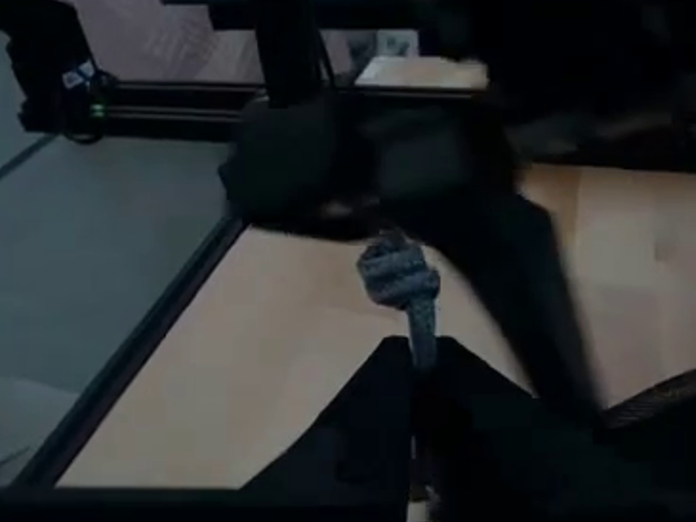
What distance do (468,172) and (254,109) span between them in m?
0.375

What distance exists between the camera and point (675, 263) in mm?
334

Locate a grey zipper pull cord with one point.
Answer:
[422, 334]

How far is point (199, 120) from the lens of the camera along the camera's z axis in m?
0.493

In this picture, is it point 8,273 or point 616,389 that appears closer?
point 616,389

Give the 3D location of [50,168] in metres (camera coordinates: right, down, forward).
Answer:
(-1.013, -0.315, 2.103)

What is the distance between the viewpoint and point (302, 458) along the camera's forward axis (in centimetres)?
6.4

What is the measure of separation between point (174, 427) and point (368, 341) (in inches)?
4.02

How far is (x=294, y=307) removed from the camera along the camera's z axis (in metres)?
0.343

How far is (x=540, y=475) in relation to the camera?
0.060m

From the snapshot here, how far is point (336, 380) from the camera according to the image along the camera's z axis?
0.984 feet

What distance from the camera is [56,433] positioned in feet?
0.953

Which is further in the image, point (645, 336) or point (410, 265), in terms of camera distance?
point (645, 336)

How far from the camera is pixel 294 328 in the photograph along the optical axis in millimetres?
330

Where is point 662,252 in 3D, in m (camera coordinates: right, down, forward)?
(0.175, -0.005, 0.342)

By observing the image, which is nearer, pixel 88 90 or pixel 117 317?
pixel 88 90

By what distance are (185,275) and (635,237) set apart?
26.5cm

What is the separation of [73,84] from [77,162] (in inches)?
68.76
